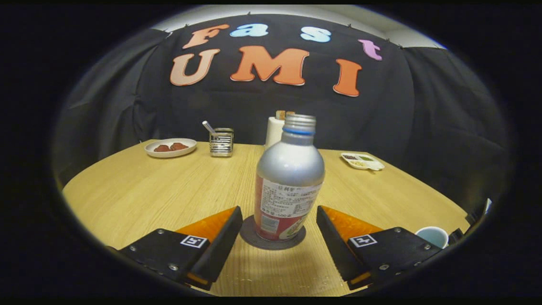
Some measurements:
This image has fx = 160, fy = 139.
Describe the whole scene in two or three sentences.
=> A silver metal bottle with a printed label stands on a dark round coaster on a light wooden table, between two black and orange gripper fingers. Further back are a plate of reddish-brown food, a dark container with a utensil in it, a white bottle-like object and a small pale tray. A black curtain behind the table carries colourful letters spelling "Fast UMI".
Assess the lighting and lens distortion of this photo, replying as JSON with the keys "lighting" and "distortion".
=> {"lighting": "evenly lit indoor scene", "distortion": "strong fisheye curvature with dark edges"}
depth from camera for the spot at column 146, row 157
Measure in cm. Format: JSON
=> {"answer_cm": 42.2}
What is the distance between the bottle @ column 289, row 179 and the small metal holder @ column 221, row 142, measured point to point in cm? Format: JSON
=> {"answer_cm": 42.2}
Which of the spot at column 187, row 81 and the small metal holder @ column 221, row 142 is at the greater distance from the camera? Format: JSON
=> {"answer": "spot at column 187, row 81"}
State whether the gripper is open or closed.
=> Open
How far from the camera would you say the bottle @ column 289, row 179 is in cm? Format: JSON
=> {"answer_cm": 13.3}
